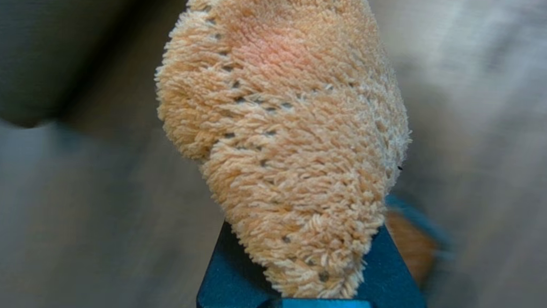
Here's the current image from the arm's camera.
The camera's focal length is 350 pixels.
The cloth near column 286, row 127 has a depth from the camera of 6.7 cm.
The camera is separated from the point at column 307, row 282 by 6.7 cm.
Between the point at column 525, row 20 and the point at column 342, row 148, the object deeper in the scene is the point at column 525, row 20.
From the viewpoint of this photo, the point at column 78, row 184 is 31.0 cm away.
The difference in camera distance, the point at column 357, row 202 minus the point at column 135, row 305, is -18.3 cm.
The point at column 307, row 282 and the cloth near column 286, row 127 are 3.0 cm apart.
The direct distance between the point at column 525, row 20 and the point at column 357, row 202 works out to 12.7 cm.
